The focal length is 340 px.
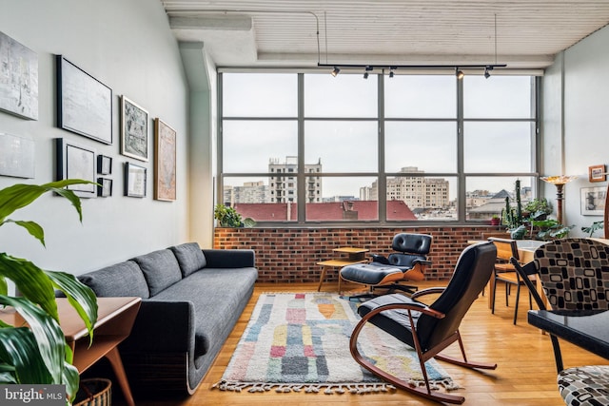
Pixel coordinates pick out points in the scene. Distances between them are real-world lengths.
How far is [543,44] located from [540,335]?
4.29m

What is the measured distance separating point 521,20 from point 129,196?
5180mm

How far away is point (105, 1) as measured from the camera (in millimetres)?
2715

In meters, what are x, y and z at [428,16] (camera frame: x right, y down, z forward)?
(1.58, -2.37, 4.32)

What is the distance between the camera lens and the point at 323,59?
5.21 meters

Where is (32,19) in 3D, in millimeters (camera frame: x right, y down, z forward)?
(-1560, -1054, 1949)

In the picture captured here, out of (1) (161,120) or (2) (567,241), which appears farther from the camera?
(1) (161,120)

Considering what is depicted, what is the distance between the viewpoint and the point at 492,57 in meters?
5.26

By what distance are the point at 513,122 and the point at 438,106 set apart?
1286 millimetres

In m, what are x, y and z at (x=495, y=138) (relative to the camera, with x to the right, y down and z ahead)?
(3.14, -1.07, 5.59)

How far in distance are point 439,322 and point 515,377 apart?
758 mm

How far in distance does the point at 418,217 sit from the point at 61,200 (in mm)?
4761

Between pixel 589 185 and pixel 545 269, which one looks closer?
pixel 545 269

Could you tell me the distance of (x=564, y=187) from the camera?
202 inches

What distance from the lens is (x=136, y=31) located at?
129 inches

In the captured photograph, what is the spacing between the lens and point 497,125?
18.4 ft

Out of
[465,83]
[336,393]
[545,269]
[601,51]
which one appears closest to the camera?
[545,269]

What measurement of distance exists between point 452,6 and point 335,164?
8.40 ft

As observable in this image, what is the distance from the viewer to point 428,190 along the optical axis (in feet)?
18.1

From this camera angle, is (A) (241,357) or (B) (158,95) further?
(B) (158,95)

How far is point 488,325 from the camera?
3.25 meters

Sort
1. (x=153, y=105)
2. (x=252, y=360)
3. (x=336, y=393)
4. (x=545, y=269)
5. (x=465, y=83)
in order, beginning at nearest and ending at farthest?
(x=545, y=269) → (x=336, y=393) → (x=252, y=360) → (x=153, y=105) → (x=465, y=83)

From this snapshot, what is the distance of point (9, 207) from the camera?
901 mm
